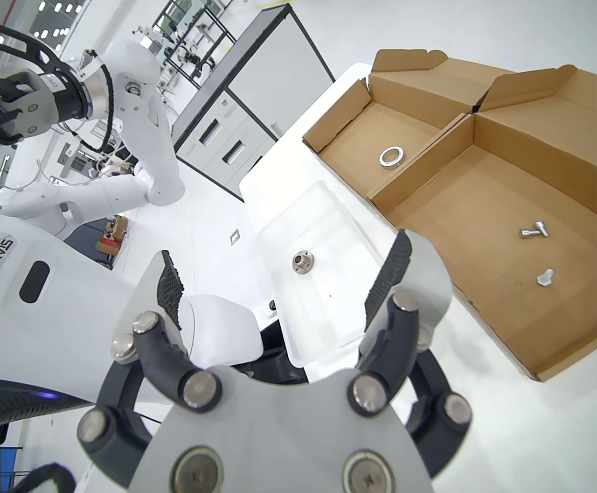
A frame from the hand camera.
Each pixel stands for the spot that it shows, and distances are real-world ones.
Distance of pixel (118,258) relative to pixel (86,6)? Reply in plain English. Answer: I'd say 5.31 m.
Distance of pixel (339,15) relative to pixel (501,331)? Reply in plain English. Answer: I'd say 3.68 m.
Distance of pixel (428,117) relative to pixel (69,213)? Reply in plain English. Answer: I'd say 0.78 m.
